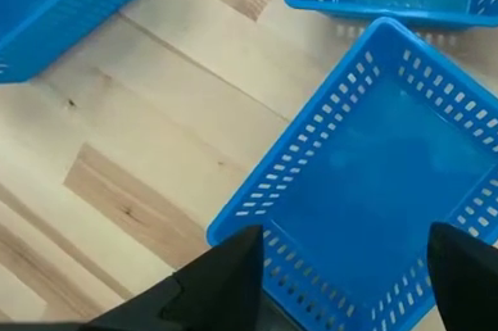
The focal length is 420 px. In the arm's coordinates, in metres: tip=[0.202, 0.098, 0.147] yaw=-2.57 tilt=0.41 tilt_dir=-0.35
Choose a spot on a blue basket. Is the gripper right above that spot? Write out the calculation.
Blue basket: pixel (388, 187)
Going straight down, the gripper lands at: (390, 190)
Error right in the image ≈ -0.003 m
Error up in the image ≈ 0.002 m
Image right, in the arm's axes = (cos(yaw), sin(yaw)) = (cos(-2.57), sin(-2.57)) = (-0.841, -0.541)
Image up, in the arm's axes = (-sin(yaw), cos(yaw)) = (0.541, -0.841)
Move = error right * image right + error up * image up = -0.003 * (-0.841, -0.541) + 0.002 * (0.541, -0.841) = (0.004, 0.000) m
Target = tip + move = (0.202, 0.098) + (0.004, 0.000) = (0.206, 0.098) m
Length of the move = sqrt(0.004^2 + 0.000^2) = 0.004 m
Lined up (within 0.02 m)? 0.004 < 0.02, so yes
